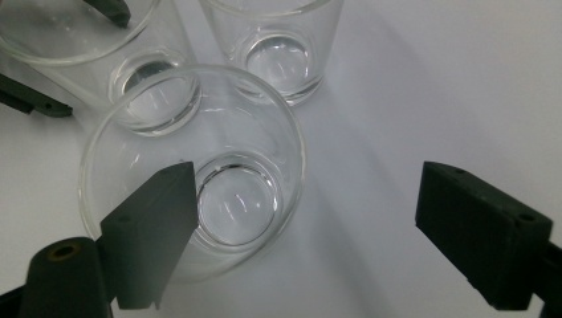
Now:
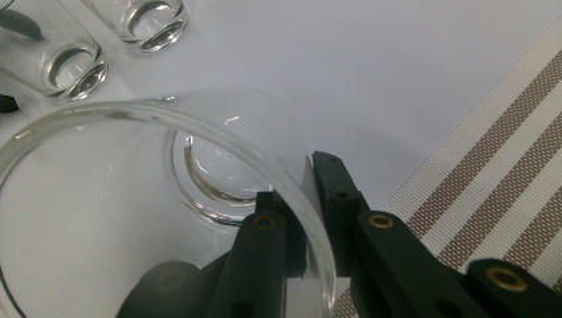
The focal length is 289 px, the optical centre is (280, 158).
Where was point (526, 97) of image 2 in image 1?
out of view
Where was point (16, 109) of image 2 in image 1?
[69, 115]
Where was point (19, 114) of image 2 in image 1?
[70, 123]
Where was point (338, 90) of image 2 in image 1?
hidden
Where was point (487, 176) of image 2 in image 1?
out of view
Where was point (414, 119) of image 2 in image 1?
out of view
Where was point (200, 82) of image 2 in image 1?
[321, 184]
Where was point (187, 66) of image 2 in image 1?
[308, 151]
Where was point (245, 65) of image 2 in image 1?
[387, 185]
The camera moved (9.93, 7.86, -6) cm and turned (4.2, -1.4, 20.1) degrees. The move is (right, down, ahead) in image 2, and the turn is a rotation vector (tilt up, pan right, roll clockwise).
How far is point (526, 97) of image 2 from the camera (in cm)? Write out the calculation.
Same point in image 1: out of view, so can't triangulate
Estimated depth ≈ 17.9 cm
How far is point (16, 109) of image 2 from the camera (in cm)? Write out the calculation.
Same point in image 1: (69, 115)
Lens distortion: small
Corrected for the turn = (69, 115) rotated by (-4.2, 1.4, -20.1) degrees = (81, 209)
Shift in y = 209 − 109 = 100 px
Pixels from centre = 209 − 158 = 51 px
Depth = (focal length × move down − pixels from centre × move ahead) / shift = (289 × 7.86 − 51 × (-6)) / 100 = (2271.54 − (-306)) / 100 = 2577.54 / 100 = 25.8 cm
